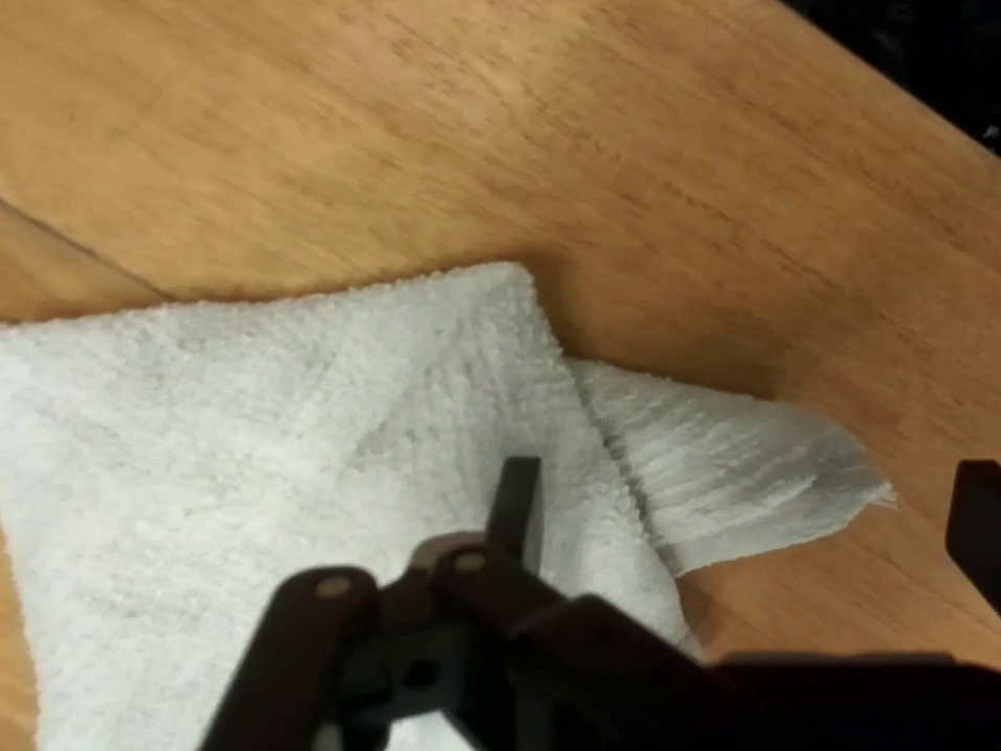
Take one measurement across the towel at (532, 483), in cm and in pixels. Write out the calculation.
Real span ~ 22.0 cm
Edge pixels: (6, 547), (857, 444)
Span in the image = sqrt((857 - 6)**2 + (547 - 444)**2) = 857 px
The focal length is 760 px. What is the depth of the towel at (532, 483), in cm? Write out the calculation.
Distance from the camera = focal length * real span / span in the image = 760 * 22.0 / 857 = 19.5 cm
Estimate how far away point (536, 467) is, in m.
0.15
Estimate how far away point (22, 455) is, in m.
0.19
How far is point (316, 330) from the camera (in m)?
0.19
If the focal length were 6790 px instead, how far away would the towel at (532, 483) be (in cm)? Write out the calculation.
Distance from the camera = focal length * real span / span in the image = 6790 * 22.0 / 857 = 174.3 cm
